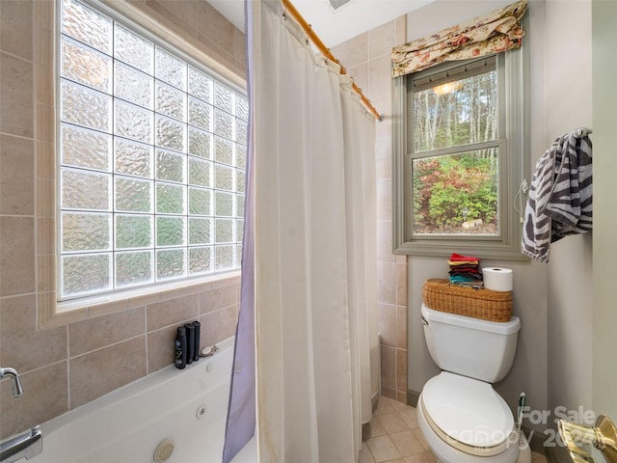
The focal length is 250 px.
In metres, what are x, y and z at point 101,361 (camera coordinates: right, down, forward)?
(-0.91, 0.57, 1.08)

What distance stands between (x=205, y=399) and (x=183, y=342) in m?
0.36

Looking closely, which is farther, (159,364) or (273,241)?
(159,364)

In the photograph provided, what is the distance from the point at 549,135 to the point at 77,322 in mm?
2397

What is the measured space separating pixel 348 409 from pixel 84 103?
1806 millimetres

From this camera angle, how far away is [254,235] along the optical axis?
75cm

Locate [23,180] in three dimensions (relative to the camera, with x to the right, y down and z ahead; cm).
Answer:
(-104, -19, 90)

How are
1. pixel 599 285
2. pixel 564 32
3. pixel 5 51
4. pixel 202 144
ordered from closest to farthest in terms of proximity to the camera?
pixel 599 285, pixel 5 51, pixel 564 32, pixel 202 144

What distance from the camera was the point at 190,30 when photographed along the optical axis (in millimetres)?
1449

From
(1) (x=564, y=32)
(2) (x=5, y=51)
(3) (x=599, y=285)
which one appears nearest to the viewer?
(3) (x=599, y=285)

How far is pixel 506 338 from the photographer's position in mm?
1281

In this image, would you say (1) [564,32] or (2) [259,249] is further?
(1) [564,32]

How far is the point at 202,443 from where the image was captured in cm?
130

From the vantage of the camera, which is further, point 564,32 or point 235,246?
point 235,246

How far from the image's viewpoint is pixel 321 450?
41.3 inches

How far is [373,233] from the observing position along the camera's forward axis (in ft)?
5.18

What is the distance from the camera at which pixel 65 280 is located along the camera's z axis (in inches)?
42.4

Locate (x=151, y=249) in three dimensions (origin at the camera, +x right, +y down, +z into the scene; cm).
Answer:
(-87, 10, 137)

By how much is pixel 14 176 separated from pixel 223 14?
151cm

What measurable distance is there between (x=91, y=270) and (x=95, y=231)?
0.60 ft

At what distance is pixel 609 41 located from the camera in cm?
39

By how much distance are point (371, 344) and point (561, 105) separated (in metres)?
1.58

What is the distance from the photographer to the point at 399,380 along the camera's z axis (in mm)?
1751
